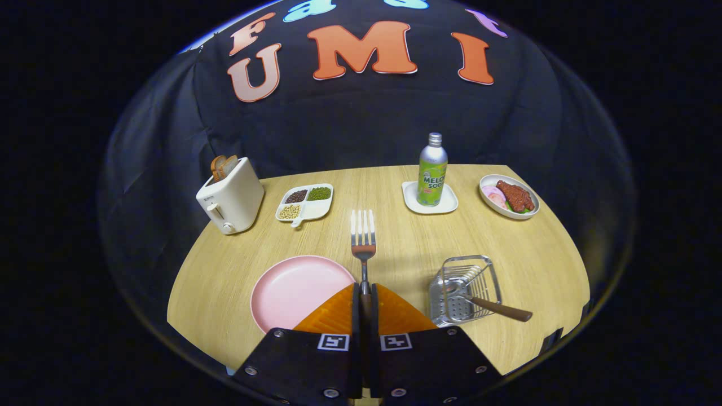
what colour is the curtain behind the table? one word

Black

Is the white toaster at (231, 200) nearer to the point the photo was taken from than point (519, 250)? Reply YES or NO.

NO

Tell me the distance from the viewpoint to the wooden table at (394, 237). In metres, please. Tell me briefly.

About 0.378 meters.

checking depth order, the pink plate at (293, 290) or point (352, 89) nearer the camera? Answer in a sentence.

It's the pink plate at (293, 290).

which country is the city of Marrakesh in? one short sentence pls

Marrakesh is in Morocco.

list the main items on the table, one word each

Toaster, plate, bottle, basket, bowl, tray

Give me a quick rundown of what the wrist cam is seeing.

A fisheye view of a light wood table set with kitchen items and food, with a dark curtain behind it and large colourful letters above. The gripper is at the bottom, with a fork upright at its tips. Around it are dishes, a drink container, a wire basket and a small appliance.

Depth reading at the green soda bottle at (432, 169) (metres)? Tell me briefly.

Estimated at 0.355 meters.

